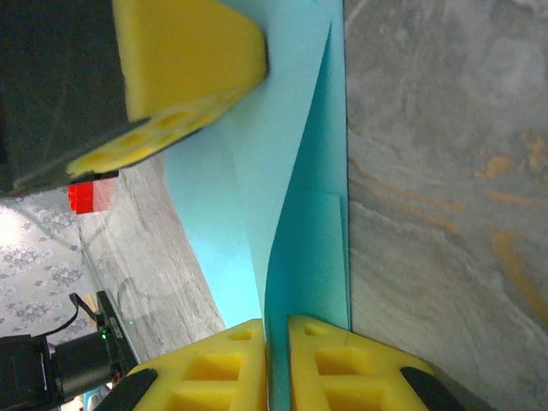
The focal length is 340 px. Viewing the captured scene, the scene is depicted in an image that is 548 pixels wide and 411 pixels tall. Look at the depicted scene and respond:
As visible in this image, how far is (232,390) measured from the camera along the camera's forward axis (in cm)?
5.8

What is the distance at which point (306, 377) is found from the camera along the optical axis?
6.2cm

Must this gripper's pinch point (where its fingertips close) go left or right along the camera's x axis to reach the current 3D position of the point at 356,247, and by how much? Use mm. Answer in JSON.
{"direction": "right", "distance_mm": 18}

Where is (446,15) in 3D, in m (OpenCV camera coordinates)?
(0.028, -0.032, 0.055)

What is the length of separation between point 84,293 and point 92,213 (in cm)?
33.2

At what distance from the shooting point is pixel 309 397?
0.185 ft

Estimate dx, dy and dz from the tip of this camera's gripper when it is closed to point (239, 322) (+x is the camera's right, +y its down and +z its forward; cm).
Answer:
(-1.5, 1.1, 3.9)

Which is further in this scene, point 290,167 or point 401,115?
point 290,167

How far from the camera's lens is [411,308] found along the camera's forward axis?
0.069 meters

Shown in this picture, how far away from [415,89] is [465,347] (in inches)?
1.90

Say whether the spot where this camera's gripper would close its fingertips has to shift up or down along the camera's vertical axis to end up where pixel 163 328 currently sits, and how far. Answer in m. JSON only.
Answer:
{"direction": "down", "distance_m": 0.052}

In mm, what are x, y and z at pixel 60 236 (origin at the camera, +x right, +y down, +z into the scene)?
(-400, 57, 616)

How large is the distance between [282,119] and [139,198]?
17.0 cm

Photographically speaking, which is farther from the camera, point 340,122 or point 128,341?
point 128,341

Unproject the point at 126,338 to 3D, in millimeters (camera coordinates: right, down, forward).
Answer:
(-174, 155, 387)

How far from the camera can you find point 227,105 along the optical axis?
0.102m

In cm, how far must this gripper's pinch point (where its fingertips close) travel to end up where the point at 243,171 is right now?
5.2

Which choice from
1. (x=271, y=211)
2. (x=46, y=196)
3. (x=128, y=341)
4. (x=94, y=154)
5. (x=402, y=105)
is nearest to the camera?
(x=402, y=105)

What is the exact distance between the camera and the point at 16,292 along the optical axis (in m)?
0.598

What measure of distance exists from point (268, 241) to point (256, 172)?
0.075 feet

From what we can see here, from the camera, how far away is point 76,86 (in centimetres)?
7.3

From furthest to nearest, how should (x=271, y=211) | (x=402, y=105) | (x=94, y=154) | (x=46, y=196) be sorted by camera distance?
1. (x=46, y=196)
2. (x=271, y=211)
3. (x=94, y=154)
4. (x=402, y=105)

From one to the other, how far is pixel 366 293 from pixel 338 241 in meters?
0.014

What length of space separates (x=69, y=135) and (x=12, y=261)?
0.661m

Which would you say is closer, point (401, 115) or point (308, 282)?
point (401, 115)

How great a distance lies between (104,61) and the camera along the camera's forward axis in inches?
2.82

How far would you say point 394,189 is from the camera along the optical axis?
0.068 metres
